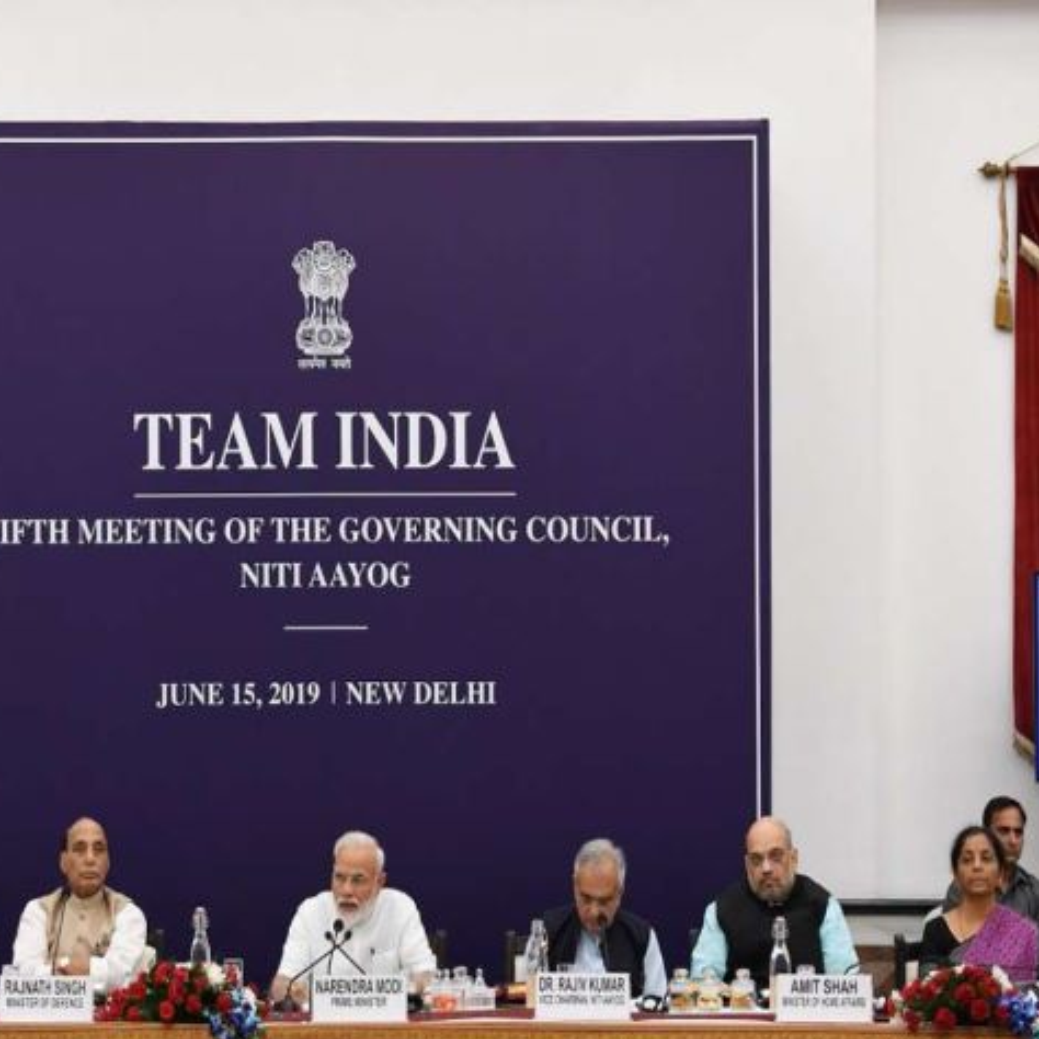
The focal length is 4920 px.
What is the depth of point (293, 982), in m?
12.260
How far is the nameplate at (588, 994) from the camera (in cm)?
1108.8
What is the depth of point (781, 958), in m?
11.996
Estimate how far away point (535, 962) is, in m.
12.157
